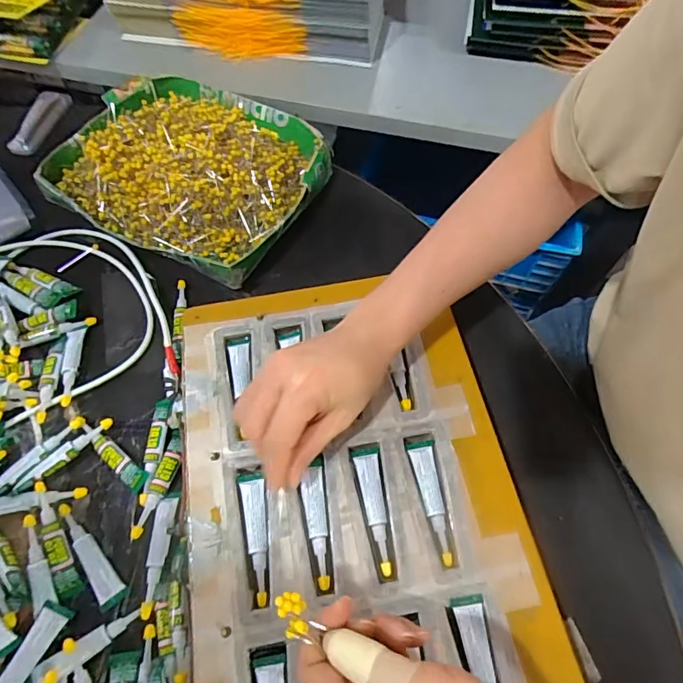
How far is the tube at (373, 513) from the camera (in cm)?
33.6
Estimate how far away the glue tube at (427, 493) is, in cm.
33.8
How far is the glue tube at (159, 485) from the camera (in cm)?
37.1
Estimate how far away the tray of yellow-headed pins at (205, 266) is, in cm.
52.2
